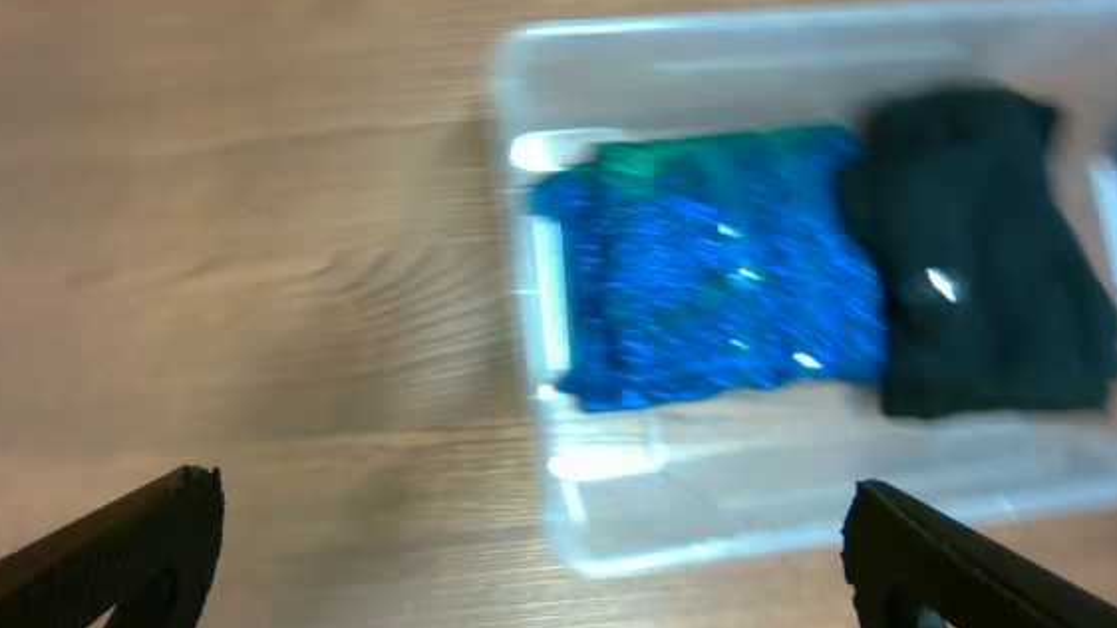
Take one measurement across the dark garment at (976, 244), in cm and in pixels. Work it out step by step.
True size ≈ 20.9 cm
Opposite edges: (944, 89), (1010, 408)
Size in the image = √((1010 − 944)² + (408 − 89)²) = 326 px
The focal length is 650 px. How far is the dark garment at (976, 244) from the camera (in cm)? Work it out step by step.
Depth = focal length × true size / size in the image = 650 × 20.9 / 326 = 41.7 cm
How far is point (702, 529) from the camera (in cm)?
36.7
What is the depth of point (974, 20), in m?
0.352
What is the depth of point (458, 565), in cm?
42.8
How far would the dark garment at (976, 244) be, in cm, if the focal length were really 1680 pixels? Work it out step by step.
Depth = focal length × true size / size in the image = 1680 × 20.9 / 326 = 107.7 cm
